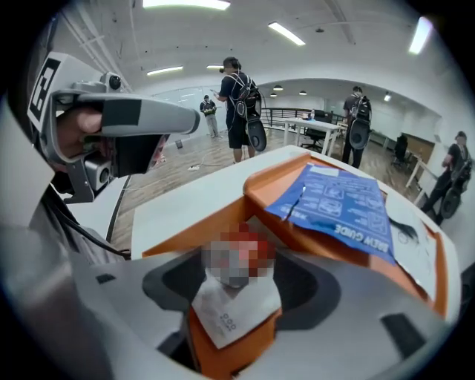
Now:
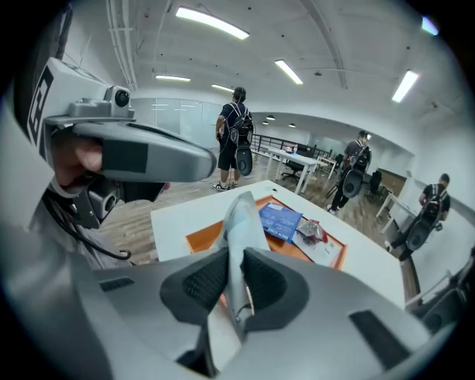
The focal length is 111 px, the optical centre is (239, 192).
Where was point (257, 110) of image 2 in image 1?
[263, 82]
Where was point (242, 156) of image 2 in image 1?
[253, 130]
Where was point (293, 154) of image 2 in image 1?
[311, 120]
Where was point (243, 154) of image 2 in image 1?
[254, 129]
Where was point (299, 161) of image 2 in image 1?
[319, 127]
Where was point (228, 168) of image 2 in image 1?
[240, 146]
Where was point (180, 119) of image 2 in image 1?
hidden
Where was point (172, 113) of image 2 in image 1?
hidden
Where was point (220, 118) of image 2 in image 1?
[221, 93]
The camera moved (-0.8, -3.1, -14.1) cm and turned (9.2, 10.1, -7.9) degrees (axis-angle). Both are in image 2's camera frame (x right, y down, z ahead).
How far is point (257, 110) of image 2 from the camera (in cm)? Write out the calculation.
In image 1: (263, 82)
Lens distortion: too large to triangulate
Depth by eye: about 463.3 cm
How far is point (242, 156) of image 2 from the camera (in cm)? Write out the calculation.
In image 1: (253, 130)
Lens distortion: too large to triangulate
Depth by eye: about 165.8 cm
